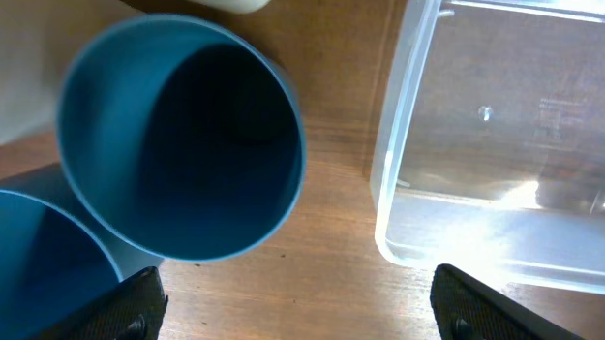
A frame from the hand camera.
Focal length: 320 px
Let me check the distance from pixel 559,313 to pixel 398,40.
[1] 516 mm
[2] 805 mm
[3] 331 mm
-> 3
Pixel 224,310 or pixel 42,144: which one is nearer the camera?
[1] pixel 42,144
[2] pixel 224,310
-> 1
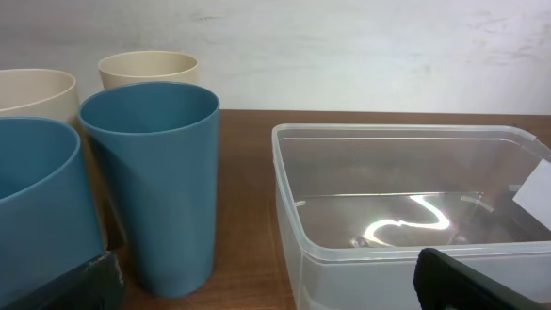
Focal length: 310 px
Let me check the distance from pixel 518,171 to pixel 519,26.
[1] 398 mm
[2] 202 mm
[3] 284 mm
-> 1
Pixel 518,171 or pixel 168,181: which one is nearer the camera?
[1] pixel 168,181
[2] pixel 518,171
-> 1
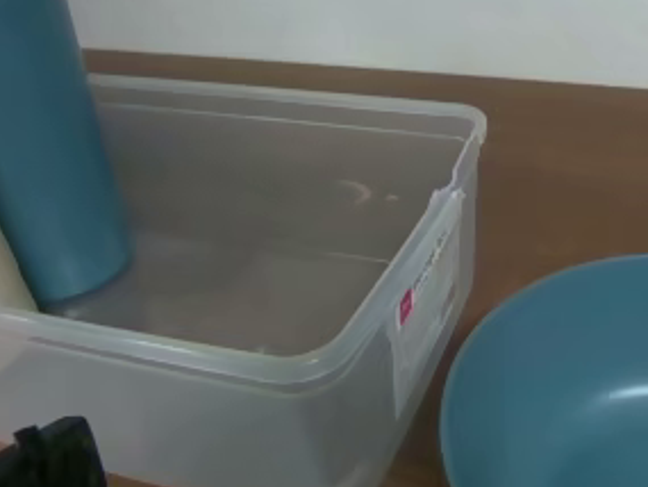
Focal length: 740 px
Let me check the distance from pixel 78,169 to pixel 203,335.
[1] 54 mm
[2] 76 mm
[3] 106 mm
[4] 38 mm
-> 3
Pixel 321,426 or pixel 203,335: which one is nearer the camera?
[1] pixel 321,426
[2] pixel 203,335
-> 1
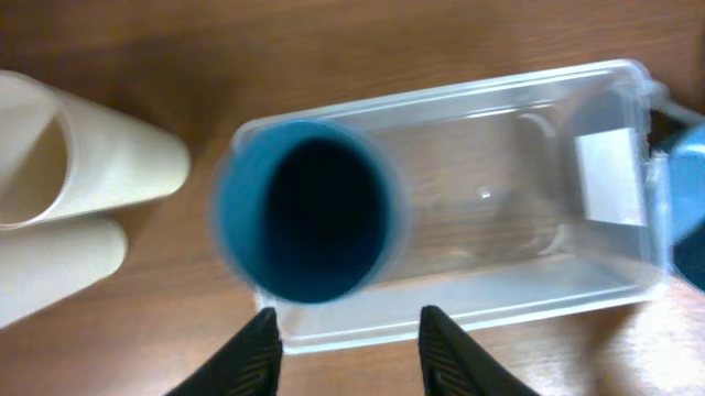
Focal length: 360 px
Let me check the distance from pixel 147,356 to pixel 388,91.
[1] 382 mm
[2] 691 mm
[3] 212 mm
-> 1
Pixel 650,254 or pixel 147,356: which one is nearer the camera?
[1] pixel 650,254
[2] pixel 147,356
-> 1
